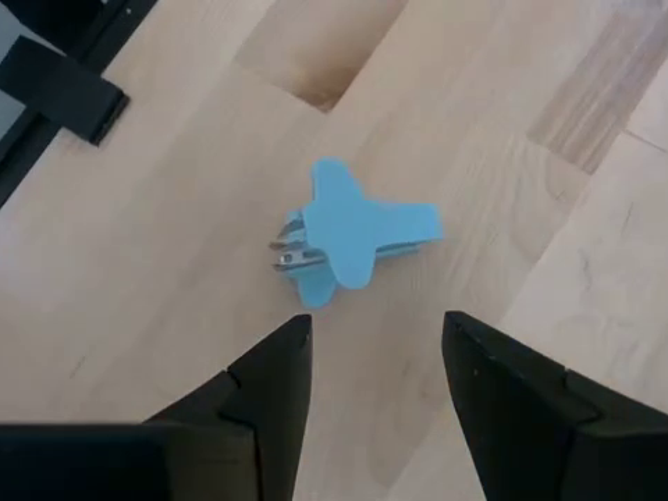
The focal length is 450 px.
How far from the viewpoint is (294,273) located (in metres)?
0.161

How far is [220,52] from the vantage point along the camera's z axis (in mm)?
183

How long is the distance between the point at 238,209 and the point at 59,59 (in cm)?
10.0

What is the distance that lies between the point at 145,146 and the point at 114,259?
4.7 cm

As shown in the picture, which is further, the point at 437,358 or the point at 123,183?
the point at 123,183

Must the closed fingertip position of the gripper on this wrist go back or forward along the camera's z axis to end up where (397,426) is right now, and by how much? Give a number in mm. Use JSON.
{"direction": "forward", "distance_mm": 45}

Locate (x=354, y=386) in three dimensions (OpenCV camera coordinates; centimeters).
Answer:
(0.7, 4.8, 15.8)

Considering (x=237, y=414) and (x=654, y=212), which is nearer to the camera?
(x=237, y=414)

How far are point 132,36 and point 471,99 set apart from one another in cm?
14.2

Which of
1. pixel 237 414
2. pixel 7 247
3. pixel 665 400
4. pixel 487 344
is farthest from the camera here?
pixel 7 247

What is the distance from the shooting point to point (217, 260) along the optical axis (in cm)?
16.9

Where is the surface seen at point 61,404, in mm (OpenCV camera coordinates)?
(-101, 57, 165)

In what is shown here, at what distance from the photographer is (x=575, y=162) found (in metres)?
0.164

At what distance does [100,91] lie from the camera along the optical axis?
17.9cm

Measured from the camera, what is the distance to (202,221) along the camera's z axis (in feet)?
0.565

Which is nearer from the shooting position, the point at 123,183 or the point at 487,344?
the point at 487,344

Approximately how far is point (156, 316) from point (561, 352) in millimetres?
146

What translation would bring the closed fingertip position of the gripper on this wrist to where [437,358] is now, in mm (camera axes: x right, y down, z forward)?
(26, 19, 48)

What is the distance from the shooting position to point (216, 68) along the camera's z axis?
0.598 ft

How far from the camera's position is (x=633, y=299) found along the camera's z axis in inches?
6.09

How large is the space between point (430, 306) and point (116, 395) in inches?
4.71

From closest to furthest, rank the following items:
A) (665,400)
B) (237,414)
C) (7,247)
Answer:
(237,414) → (665,400) → (7,247)

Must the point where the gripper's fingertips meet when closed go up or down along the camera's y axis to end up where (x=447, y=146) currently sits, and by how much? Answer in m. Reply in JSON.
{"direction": "up", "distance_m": 0.058}

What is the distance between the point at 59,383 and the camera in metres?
0.167

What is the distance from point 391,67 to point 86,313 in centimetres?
15.2

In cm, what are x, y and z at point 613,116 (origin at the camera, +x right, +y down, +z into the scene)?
(10.4, -5.0, 16.6)

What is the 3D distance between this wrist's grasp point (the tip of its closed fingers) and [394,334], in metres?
0.053
